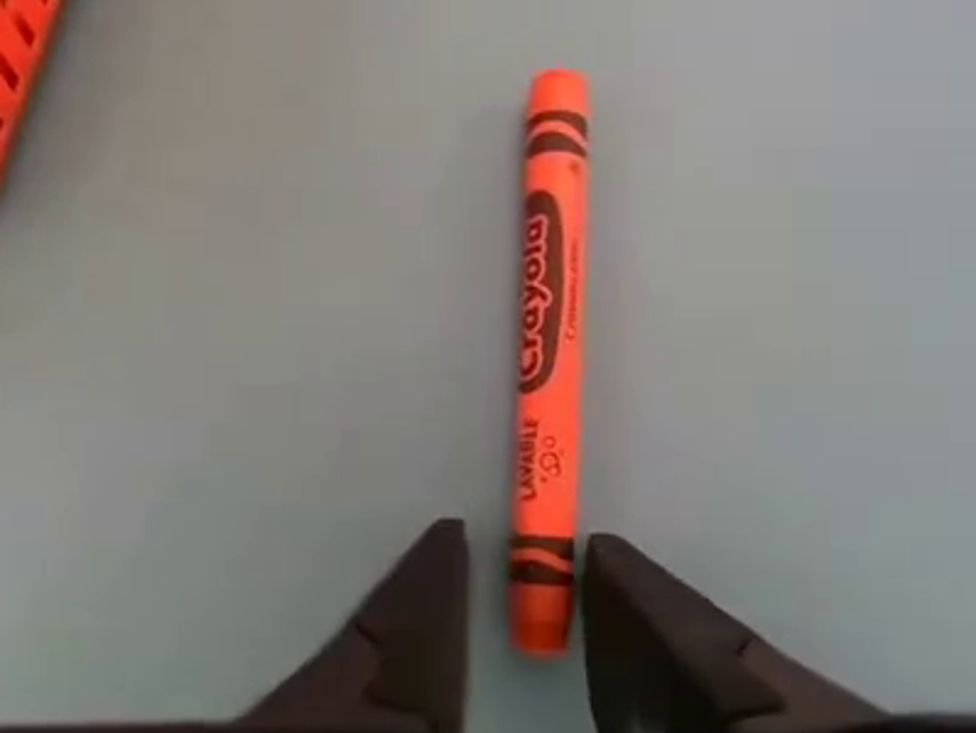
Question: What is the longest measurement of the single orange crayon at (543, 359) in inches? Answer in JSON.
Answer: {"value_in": 3.3}

